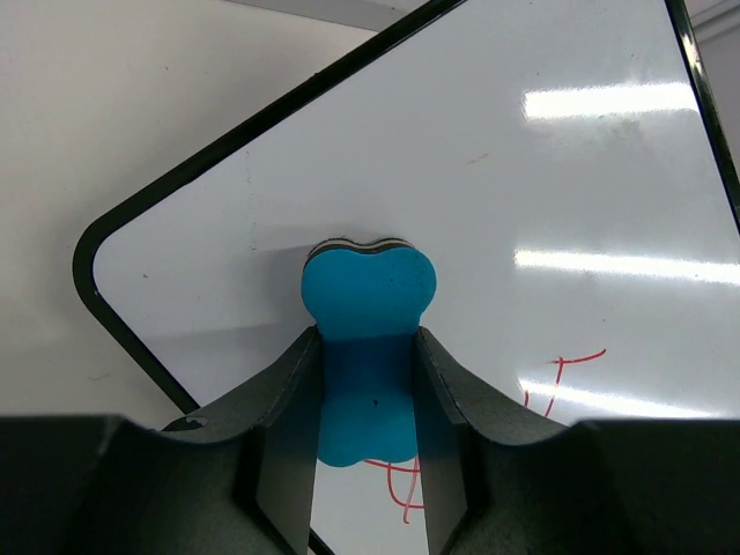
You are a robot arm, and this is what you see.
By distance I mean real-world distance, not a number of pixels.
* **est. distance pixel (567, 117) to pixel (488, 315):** 7 cm.
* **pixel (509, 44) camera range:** 14 cm.
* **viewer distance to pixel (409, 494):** 17 cm.
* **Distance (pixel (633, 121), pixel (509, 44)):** 5 cm.
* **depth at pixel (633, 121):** 15 cm.
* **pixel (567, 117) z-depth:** 15 cm.
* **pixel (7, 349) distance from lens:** 14 cm.
